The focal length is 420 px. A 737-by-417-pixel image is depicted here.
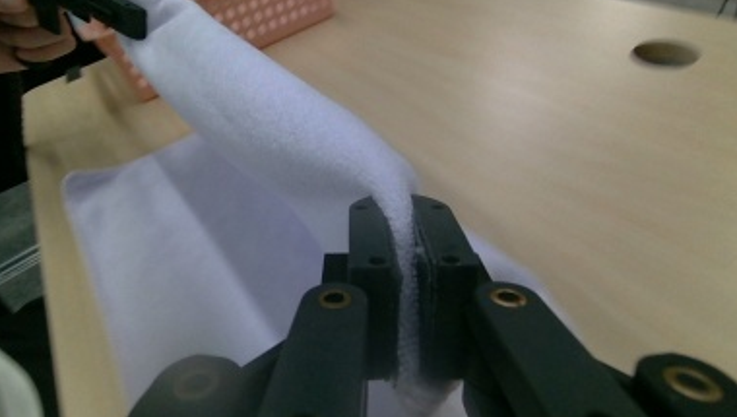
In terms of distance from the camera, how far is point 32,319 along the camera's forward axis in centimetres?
37.8

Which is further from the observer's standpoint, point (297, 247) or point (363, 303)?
point (297, 247)

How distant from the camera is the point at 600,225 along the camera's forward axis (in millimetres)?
258

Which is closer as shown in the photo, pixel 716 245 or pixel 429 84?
pixel 716 245

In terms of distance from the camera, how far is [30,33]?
329mm

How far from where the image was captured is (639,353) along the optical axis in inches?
8.06

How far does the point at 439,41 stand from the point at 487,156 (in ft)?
0.636

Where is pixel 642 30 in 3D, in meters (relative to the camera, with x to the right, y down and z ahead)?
(0.261, -0.170, 0.402)

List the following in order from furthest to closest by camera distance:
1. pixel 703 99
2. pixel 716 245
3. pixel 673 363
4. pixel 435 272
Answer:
pixel 703 99 → pixel 716 245 → pixel 435 272 → pixel 673 363

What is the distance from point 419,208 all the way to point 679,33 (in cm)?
42.4

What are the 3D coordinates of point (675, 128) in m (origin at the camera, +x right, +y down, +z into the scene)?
(0.220, -0.057, 0.304)

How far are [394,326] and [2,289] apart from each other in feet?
5.074

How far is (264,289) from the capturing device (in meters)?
0.260

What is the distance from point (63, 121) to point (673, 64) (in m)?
0.622

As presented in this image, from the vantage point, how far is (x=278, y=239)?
0.286 m

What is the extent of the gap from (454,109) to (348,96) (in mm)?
106

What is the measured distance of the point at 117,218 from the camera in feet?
1.099

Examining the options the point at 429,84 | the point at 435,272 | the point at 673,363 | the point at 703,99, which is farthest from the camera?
the point at 429,84

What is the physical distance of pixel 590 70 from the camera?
0.370 m

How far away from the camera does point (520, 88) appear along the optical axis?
0.369 metres

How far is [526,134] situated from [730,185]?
0.126 m

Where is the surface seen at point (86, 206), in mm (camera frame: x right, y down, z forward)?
(-242, -2, 353)

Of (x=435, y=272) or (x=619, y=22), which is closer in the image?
(x=435, y=272)
